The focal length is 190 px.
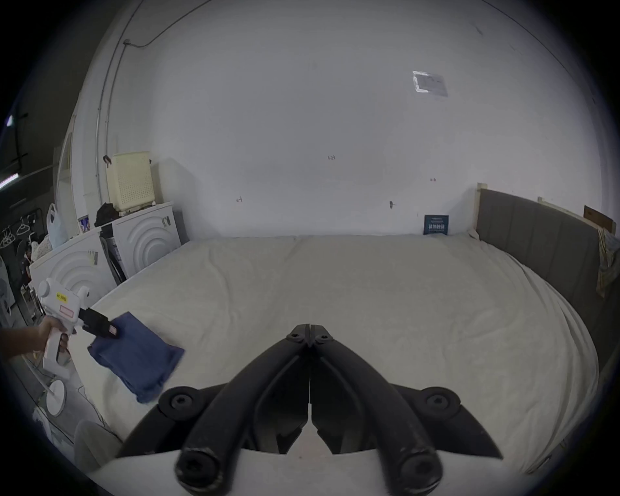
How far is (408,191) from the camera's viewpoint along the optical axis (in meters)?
0.964

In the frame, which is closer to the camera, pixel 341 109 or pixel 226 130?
pixel 341 109

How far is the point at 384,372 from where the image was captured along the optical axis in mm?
289

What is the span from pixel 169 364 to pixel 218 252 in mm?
722

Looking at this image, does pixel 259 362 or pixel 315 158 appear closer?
pixel 259 362

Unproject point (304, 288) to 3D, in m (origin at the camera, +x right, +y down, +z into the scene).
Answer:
(-0.018, 0.131, 0.584)

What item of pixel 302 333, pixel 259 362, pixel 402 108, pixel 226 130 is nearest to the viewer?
pixel 259 362

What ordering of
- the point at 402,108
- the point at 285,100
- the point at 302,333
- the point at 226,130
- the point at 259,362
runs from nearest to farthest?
the point at 259,362
the point at 302,333
the point at 402,108
the point at 285,100
the point at 226,130

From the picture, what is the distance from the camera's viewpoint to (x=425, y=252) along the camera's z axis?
74.1 cm

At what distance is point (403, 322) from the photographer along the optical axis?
1.314 ft

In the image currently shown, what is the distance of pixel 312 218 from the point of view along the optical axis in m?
1.139

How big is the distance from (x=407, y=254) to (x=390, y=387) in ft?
2.618

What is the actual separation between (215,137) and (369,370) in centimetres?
146.5

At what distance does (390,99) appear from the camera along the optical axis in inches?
30.73

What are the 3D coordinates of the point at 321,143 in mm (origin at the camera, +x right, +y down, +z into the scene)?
(66, -606, 964)

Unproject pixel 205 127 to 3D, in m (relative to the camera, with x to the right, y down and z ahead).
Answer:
(-0.767, -0.887, 1.033)

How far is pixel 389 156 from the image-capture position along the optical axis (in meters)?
0.917

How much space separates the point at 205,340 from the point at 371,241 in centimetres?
84.8

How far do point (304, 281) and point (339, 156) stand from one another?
0.751 meters

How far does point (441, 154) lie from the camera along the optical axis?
0.833 meters

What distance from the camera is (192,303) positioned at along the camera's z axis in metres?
0.521

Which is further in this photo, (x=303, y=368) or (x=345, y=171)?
(x=345, y=171)

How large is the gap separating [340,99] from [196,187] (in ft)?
3.914
